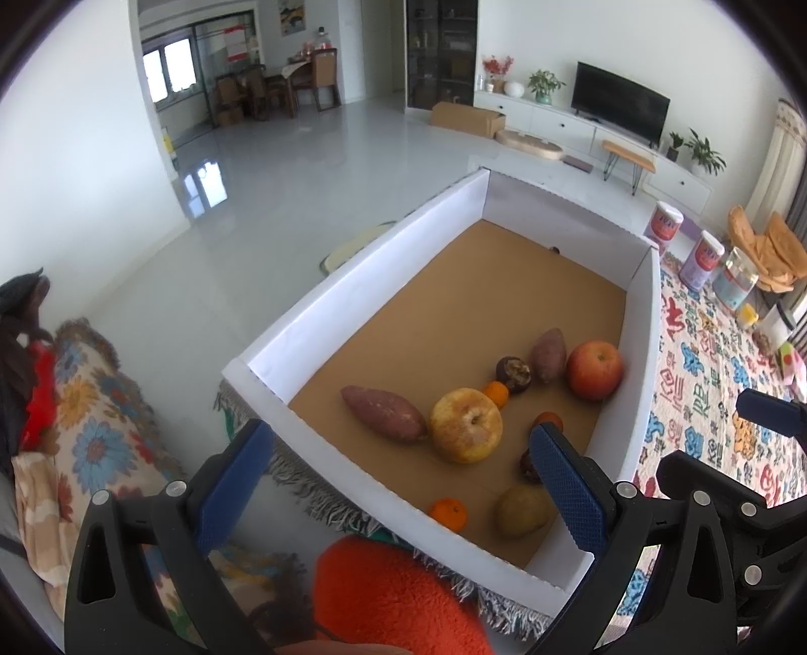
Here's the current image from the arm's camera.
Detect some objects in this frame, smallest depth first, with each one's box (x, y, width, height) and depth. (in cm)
- brown potato: [495, 484, 58, 55], 21.2 cm
- small orange tangerine: [428, 498, 40, 35], 22.2 cm
- yellow apple: [430, 388, 73, 76], 24.3 cm
- white cardboard box: [224, 168, 436, 448], 26.1 cm
- brown potato: [341, 385, 86, 58], 26.7 cm
- red apple: [566, 341, 57, 60], 27.4 cm
- small orange tangerine: [481, 381, 28, 29], 28.6 cm
- brown potato: [529, 328, 38, 55], 30.4 cm
- brown cardboard box: [431, 102, 74, 37], 218.0 cm
- brown cardboard box: [216, 106, 28, 21], 321.2 cm

